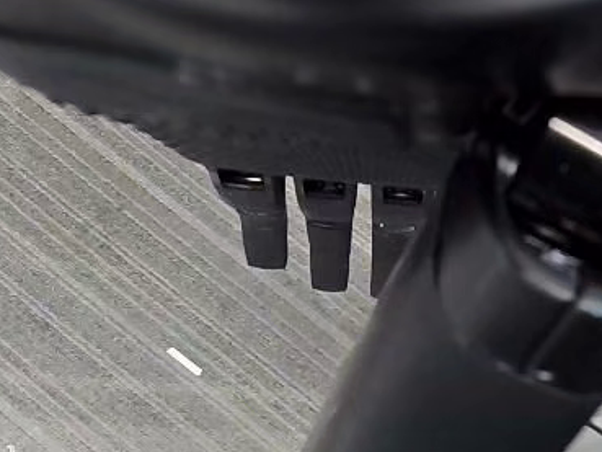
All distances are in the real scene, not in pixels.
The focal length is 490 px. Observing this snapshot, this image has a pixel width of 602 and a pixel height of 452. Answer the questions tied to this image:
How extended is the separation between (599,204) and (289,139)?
1.58 inches

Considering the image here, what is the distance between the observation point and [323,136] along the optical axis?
67 mm

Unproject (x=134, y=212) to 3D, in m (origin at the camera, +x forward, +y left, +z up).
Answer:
(0.708, 0.206, 0.011)

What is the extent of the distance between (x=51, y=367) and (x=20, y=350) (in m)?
0.045

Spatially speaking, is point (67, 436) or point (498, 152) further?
point (67, 436)

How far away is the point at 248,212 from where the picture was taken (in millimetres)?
134

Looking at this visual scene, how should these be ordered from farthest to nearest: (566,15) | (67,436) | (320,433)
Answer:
(67,436) > (320,433) > (566,15)

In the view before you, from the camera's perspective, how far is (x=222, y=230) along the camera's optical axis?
680 millimetres

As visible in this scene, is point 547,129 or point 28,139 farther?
point 28,139

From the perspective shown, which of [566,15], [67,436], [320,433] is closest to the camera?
[566,15]

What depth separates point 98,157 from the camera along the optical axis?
0.738m

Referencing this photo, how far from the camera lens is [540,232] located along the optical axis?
5.0cm

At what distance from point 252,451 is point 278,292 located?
19.5 cm

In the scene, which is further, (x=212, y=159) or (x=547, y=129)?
(x=212, y=159)

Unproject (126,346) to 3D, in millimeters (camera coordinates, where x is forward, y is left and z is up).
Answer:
(659, 211, -152)

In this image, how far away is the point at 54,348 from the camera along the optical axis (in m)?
0.675

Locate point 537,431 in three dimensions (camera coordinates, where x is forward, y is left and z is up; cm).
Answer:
(5.2, -2.7, -2.4)

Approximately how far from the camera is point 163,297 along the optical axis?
669mm

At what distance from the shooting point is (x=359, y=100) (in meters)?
0.057

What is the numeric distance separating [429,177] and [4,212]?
770mm

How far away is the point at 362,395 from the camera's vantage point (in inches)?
2.46

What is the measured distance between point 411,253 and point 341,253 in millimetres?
108

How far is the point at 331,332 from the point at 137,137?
36.1cm
